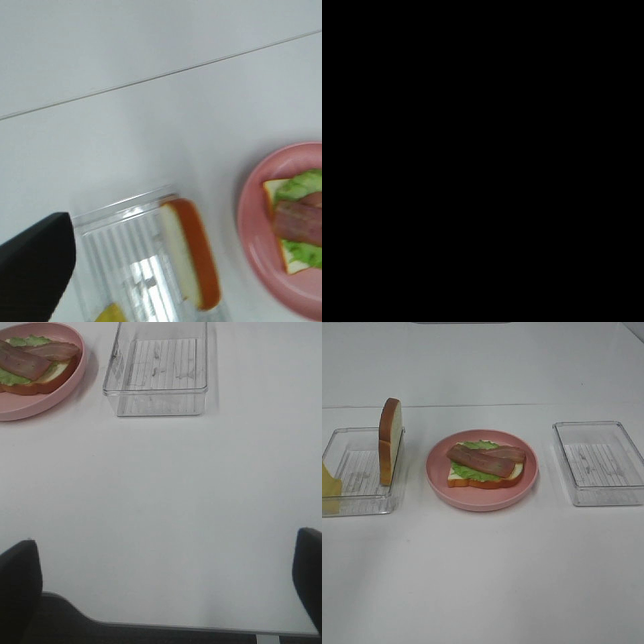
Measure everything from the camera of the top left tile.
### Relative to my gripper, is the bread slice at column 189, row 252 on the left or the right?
left

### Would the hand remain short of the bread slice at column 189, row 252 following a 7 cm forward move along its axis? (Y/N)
Y

